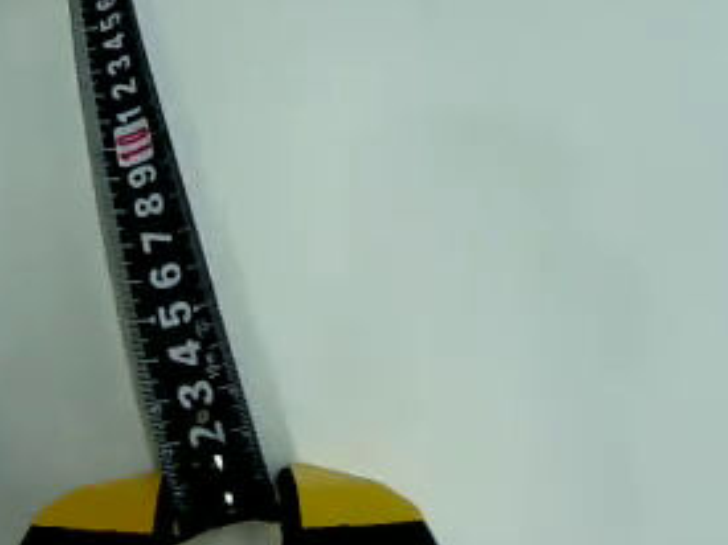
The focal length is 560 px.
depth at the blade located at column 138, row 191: 13 centimeters
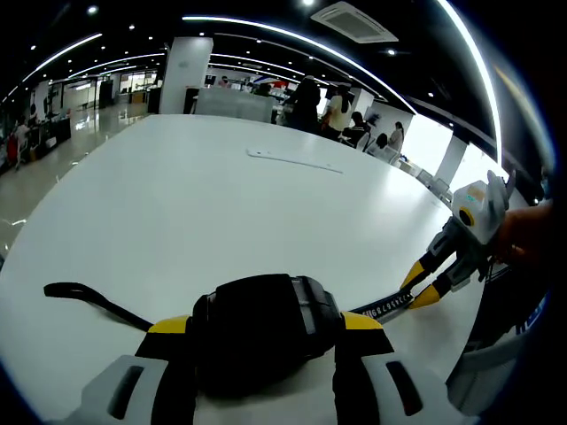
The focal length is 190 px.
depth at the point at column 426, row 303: 17 centimeters
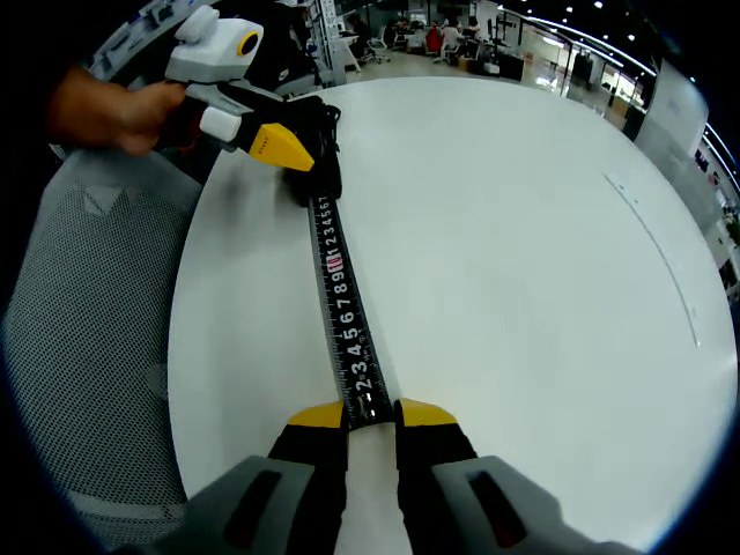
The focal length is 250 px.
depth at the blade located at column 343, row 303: 14 centimeters
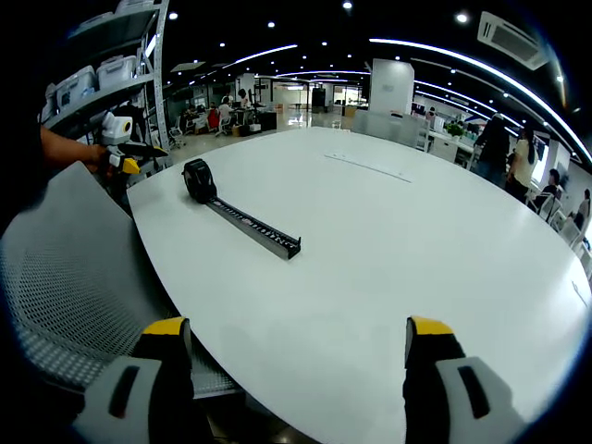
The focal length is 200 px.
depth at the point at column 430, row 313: 18 centimeters
